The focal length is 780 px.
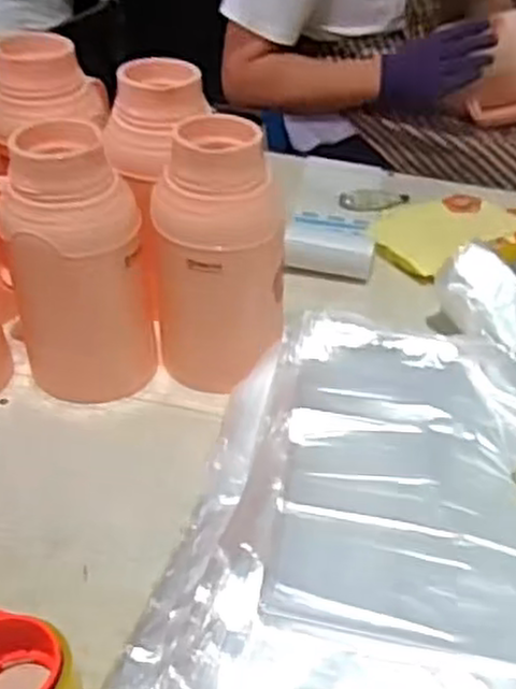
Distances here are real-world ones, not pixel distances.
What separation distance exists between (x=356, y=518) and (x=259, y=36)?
0.917 m

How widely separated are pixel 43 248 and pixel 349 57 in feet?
2.770

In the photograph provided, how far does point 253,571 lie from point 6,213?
0.391 meters

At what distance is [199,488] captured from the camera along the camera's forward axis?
2.415 feet

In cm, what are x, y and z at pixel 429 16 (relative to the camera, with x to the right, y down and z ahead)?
(27.7, -50.1, 138.8)

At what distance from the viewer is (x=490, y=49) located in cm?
128.1

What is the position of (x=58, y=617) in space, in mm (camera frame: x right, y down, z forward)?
(-168, 230, 630)

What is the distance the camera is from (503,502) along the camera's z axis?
2.200 ft

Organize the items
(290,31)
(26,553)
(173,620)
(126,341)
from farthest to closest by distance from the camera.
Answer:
1. (290,31)
2. (126,341)
3. (26,553)
4. (173,620)

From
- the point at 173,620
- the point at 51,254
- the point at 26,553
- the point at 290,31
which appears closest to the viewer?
the point at 173,620

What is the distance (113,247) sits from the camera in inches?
30.27

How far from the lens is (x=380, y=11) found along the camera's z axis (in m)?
1.379

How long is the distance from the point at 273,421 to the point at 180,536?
0.481 ft

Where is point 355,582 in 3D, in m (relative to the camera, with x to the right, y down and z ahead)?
(0.076, 0.186, 0.584)

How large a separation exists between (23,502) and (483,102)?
1009mm

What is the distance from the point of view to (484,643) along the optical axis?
0.553 m

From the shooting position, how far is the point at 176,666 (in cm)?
56.0

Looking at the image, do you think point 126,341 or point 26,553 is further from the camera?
point 126,341

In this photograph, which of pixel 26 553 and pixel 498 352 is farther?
pixel 498 352

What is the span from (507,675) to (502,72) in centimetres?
103.4

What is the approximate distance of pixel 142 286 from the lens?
0.819 meters

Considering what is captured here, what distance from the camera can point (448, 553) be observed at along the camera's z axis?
61.2 cm

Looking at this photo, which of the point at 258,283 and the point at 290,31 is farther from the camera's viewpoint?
the point at 290,31
